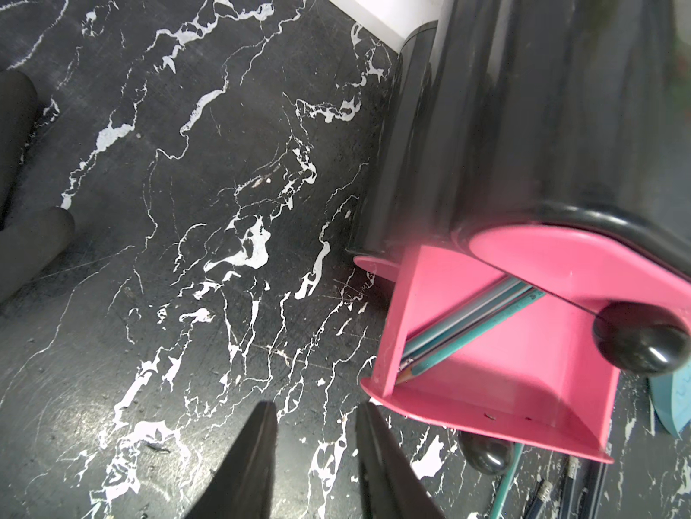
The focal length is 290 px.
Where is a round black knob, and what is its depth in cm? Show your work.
Position in the image: (640, 336)
Endpoints: (634, 372), (651, 305)
Size in the image = √((651 − 634)² + (372 − 305)²) = 69 px
Actual size ≈ 2.8 cm
Distance from the camera = focal length × actual size / size in the image = 290 × 2.8 / 69 = 11.8 cm
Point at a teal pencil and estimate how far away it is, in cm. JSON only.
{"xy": [519, 307], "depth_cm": 19.7}
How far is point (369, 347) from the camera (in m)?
0.254
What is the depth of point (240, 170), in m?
0.235
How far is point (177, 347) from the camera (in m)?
0.209
